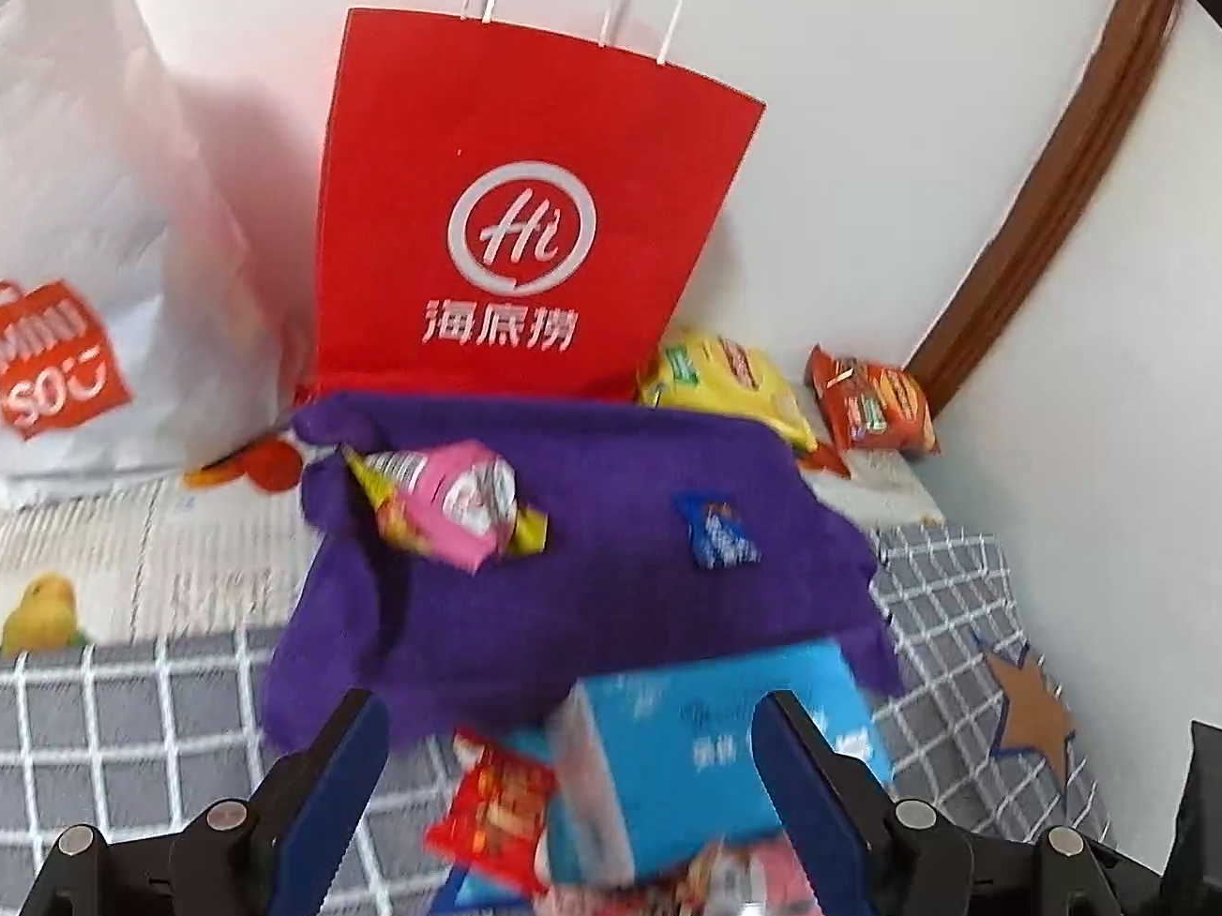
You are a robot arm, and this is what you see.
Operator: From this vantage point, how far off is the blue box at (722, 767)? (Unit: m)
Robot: 0.224 m
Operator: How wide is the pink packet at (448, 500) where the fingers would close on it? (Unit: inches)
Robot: 2.2 in
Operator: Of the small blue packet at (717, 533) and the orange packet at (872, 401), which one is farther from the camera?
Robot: the orange packet
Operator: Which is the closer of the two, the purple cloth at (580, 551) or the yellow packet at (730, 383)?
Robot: the purple cloth
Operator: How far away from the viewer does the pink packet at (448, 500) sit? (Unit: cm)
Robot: 26.2 cm
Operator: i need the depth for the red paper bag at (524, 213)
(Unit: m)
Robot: 0.280 m
